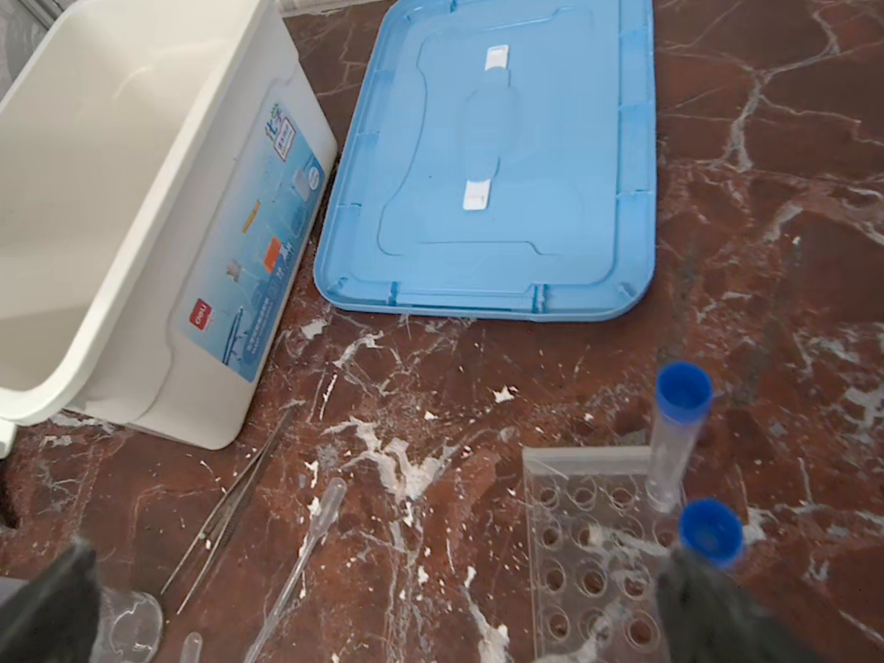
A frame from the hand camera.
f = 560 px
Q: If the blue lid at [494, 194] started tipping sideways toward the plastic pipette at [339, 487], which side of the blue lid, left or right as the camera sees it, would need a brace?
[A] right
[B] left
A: B
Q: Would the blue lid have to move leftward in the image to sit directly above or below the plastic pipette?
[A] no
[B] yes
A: B
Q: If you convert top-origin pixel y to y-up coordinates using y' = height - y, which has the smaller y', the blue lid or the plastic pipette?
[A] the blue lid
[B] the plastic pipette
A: B
